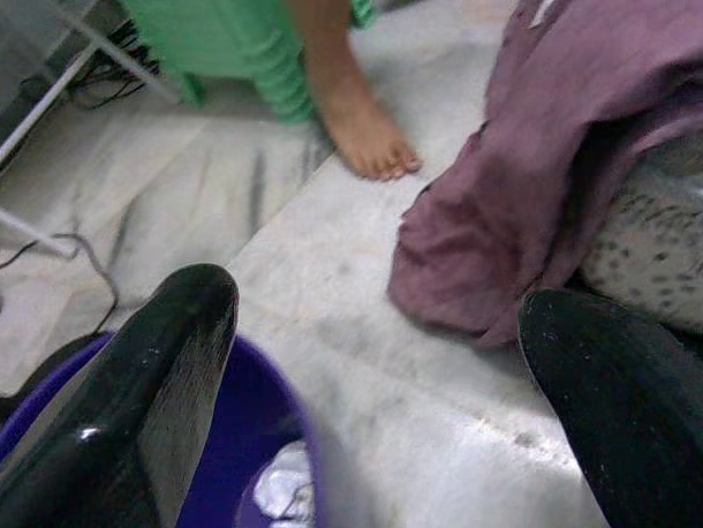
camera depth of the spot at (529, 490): 0.484 m
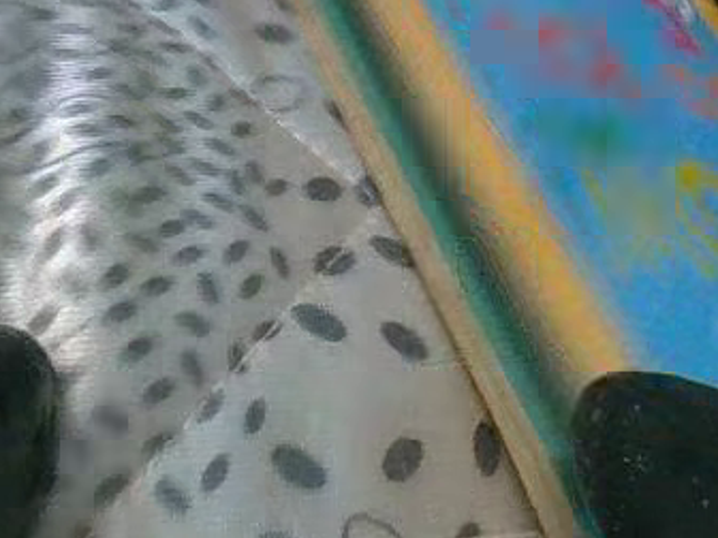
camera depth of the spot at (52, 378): 0.097 m
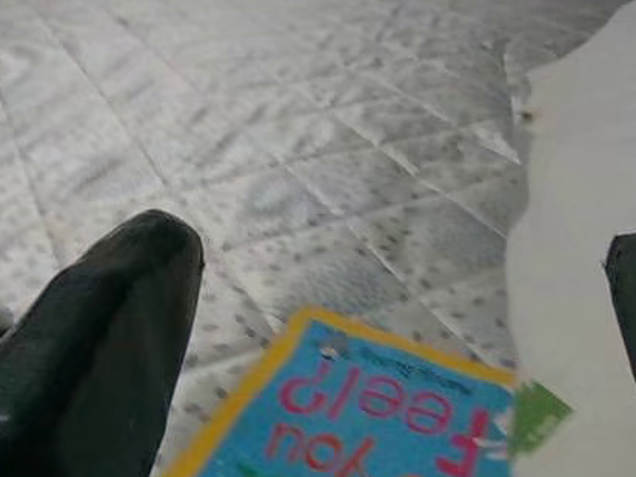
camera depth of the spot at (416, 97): 0.679 m
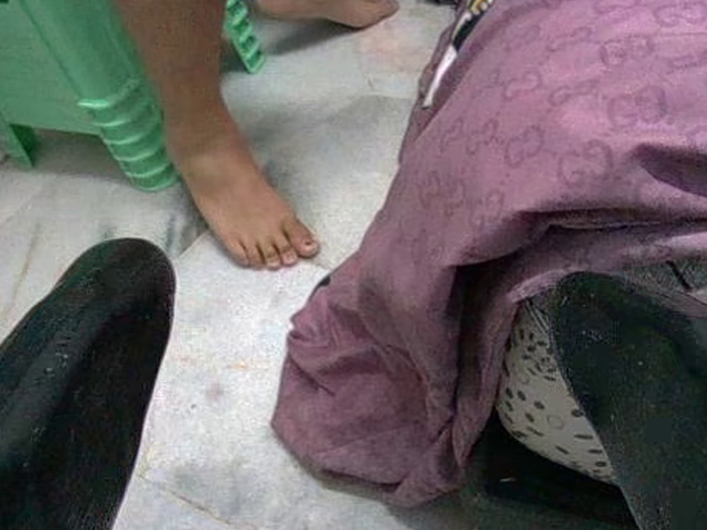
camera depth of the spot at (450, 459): 0.403 m
